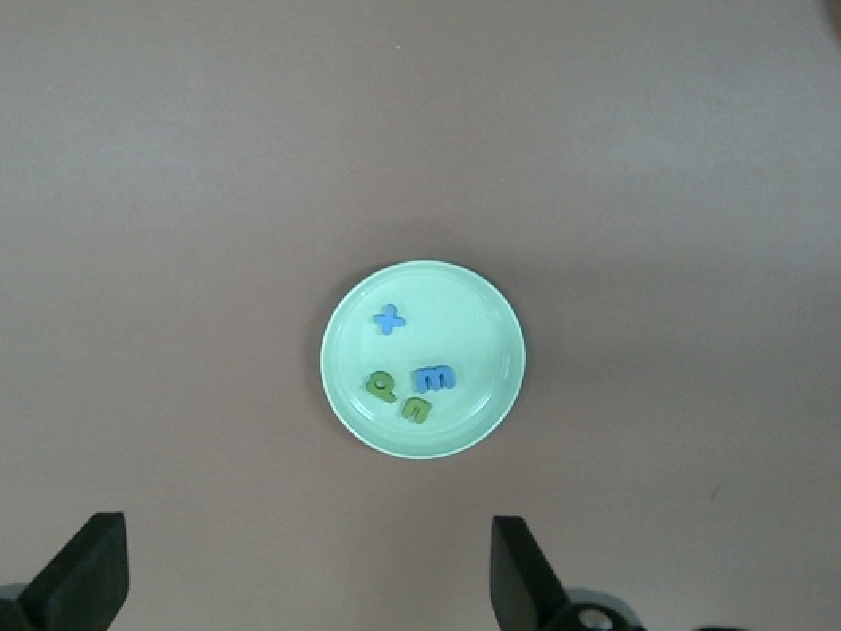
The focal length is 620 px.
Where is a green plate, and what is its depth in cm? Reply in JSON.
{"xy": [422, 346], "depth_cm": 62.2}
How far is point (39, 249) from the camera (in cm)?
60.5
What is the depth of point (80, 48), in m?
0.570
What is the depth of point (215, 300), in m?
0.617
